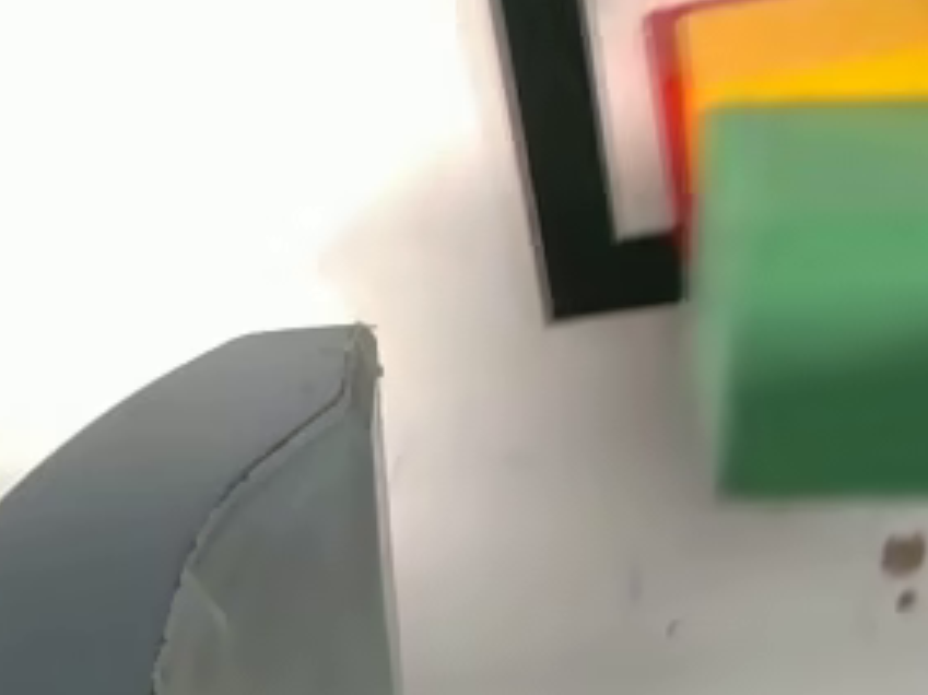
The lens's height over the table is 25.8 centimetres.
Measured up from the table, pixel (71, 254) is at 0.0 centimetres.
